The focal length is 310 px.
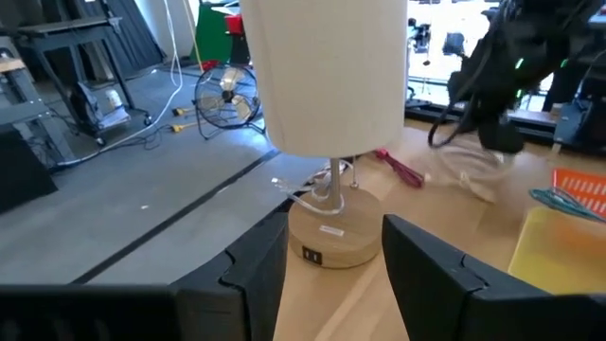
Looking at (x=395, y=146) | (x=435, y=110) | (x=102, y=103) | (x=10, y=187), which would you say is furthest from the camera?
(x=102, y=103)

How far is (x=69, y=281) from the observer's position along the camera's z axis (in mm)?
1505

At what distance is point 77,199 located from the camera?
210.5cm

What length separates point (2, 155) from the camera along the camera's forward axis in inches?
77.38

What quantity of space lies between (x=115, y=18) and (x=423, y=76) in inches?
109.09

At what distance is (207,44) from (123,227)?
3.395 meters

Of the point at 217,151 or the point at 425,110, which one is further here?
the point at 217,151

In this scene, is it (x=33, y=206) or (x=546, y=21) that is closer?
(x=546, y=21)

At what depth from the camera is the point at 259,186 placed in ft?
6.763

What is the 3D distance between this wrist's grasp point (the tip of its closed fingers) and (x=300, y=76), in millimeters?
183

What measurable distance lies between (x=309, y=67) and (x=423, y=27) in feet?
7.274

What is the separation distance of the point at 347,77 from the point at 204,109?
2.550 meters

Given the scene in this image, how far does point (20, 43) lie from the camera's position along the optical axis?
2.399 m

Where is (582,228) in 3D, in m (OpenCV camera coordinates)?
(0.311, 0.062, 0.341)

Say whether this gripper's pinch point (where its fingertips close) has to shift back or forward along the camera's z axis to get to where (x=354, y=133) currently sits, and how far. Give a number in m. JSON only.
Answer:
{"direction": "forward", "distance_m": 0.177}

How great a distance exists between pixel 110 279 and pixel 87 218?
25.04 inches

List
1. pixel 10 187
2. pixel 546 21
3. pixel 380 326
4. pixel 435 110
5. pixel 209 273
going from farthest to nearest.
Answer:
pixel 10 187 > pixel 435 110 > pixel 546 21 > pixel 380 326 > pixel 209 273

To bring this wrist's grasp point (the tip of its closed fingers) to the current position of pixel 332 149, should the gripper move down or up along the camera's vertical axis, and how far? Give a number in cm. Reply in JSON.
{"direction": "up", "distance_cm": 4.2}

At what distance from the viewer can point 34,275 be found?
156.0 centimetres

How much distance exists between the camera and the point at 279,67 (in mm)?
262

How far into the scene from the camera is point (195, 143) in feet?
8.781

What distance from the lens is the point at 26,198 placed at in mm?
2100

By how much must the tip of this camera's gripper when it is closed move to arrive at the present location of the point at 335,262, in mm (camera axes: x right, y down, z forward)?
(28, 94, 278)

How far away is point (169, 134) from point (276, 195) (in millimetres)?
1541

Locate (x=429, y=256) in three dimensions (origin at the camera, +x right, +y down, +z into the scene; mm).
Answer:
(29, 20, 73)

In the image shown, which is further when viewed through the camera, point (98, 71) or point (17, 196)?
point (98, 71)

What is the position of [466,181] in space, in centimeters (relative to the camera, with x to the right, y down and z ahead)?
(27.6, 1.4, 52.4)
